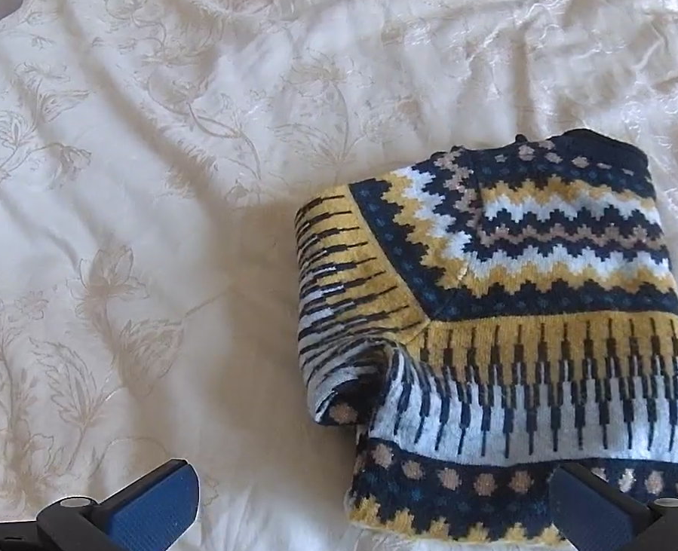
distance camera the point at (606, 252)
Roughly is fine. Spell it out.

Three hundred fourteen millimetres.

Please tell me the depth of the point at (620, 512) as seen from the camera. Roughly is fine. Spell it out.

Ninety-one millimetres.

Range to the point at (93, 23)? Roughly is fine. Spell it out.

Six hundred two millimetres.

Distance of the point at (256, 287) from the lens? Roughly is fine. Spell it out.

Three hundred seventy-three millimetres.

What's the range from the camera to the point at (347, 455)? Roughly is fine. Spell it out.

Two hundred ninety-one millimetres.

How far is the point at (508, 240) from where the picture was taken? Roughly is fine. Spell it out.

Three hundred twenty-nine millimetres.

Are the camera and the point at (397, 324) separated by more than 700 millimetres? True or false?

False.

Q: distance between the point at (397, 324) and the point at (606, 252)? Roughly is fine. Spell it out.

One hundred thirty-seven millimetres.

